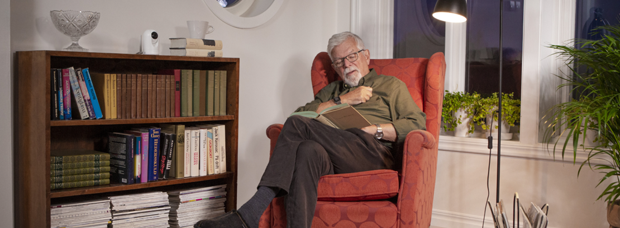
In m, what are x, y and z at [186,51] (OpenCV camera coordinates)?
(-0.57, -0.29, 2.07)

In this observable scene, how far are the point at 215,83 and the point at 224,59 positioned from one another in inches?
5.1

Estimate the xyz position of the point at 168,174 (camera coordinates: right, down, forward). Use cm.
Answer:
(-66, 28, 209)

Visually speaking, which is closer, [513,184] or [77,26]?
[77,26]

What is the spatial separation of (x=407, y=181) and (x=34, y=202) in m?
1.47

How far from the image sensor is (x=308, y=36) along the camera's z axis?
313 cm

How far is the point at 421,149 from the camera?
186 centimetres

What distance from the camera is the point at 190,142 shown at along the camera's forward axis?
212 cm

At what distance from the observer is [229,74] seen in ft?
7.38

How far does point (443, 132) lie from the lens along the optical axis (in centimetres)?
298

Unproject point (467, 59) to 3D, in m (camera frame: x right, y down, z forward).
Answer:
(1.01, -0.35, 2.89)

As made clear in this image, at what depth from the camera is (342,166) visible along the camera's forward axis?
1957mm

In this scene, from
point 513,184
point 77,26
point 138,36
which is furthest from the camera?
point 513,184

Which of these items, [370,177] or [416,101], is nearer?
[370,177]

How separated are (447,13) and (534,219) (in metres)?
1.02

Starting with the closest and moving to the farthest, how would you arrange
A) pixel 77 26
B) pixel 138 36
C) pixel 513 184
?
pixel 77 26
pixel 138 36
pixel 513 184

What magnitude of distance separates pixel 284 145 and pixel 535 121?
1.54 m

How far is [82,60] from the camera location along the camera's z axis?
2.00 meters

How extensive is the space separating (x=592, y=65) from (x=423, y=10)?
1.23 meters

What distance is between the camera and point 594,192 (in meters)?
2.38

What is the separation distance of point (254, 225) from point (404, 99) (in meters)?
0.97

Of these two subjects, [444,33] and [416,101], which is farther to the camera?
[444,33]

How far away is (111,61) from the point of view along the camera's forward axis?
209cm
